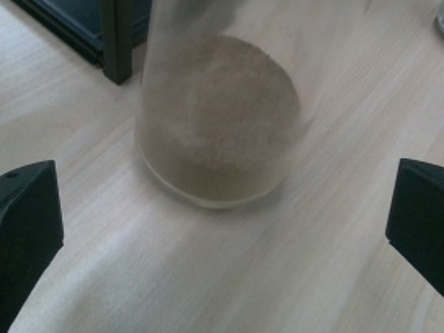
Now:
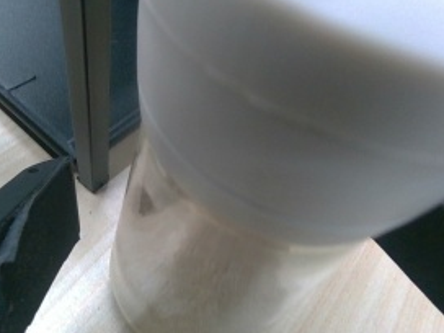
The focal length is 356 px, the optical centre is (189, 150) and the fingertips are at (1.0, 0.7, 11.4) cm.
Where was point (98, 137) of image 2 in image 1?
[123, 33]
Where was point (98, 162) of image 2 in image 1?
[123, 58]
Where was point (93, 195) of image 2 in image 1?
[118, 86]
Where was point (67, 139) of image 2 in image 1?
[94, 34]
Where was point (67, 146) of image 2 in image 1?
[94, 40]
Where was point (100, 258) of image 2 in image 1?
[125, 135]
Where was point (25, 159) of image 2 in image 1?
[55, 57]
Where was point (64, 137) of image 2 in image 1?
[91, 33]
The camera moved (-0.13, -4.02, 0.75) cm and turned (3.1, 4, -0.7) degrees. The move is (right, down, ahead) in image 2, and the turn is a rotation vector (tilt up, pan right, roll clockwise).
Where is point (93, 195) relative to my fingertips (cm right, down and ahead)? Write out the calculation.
Same point in image 1: (118, 86)
Lens distortion: small
Corrected for the turn = (118, 86) rotated by (-3.1, -4, 0.7) degrees = (93, 104)
Parallax in y = 104 - 195 = -91 px
Pixels from centre = 104 - 150 = -46 px
Depth = (focal length * move down - pixels from centre * move ahead) / parallax = (356 * (-4.02) - (-46) * 0.75) / (-91) = (-1431.12 - (-34.5)) / (-91) = -1396.62 / (-91) = 15.3 cm
Right of the camera = (x - centre x) * depth / focal length = (93 - 189) * 15.3 / 356 = -4.1 cm
Down from the camera = (y - centre y) * depth / focal length = (195 - 150) * 15.3 / 356 = 1.9 cm
From the fingertips = (right, down, depth) - fingertips = (-4.1, 1.9, 15.3) - (1.0, 0.7, 11.4) = (-5.1, 1.2, 3.9) cm
Between the fingers? no
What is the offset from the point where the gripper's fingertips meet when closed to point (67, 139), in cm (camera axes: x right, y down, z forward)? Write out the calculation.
Same point in image 1: (94, 34)
Lens distortion: small
Corrected for the turn = (94, 34) rotated by (-3.1, -4, 0.7) degrees = (70, 51)
Parallax in y = 51 - 139 = -88 px
Pixels from centre = 51 - 150 = -99 px
Depth = (focal length * move down - pixels from centre * move ahead) / parallax = (356 * (-4.02) - (-99) * 0.75) / (-88) = (-1431.12 - (-74.25)) / (-88) = -1356.87 / (-88) = 15.4 cm
Right of the camera = (x - centre x) * depth / focal length = (67 - 189) * 15.4 / 356 = -5.3 cm
Down from the camera = (y - centre y) * depth / focal length = (139 - 150) * 15.4 / 356 = -0.5 cm
From the fingertips = (right, down, depth) - fingertips = (-5.3, -0.5, 15.4) - (1.0, 0.7, 11.4) = (-6.3, -1.2, 4.0) cm
Between the fingers? no
